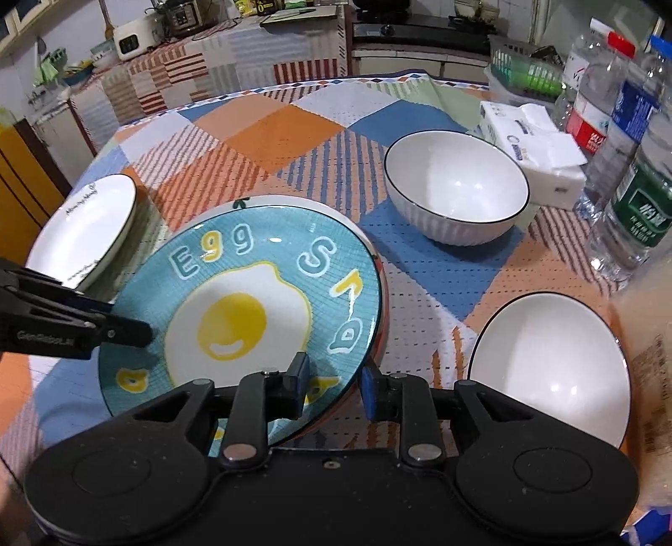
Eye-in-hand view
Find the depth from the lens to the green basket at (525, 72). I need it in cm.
About 27.4 cm.
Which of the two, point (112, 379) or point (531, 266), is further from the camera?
Point (531, 266).
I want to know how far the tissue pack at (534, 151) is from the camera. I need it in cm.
About 23.9 cm.
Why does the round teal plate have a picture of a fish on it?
It shows a fried egg, not a fish.
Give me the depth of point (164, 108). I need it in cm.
About 107.7 cm.
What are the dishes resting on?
A table with a colorful patchwork-patterned tablecloth
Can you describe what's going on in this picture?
Black robotic grippers reach over a table holding a teal plate with a fried egg design, white bowls, a pack of tissues and several plastic bottles.
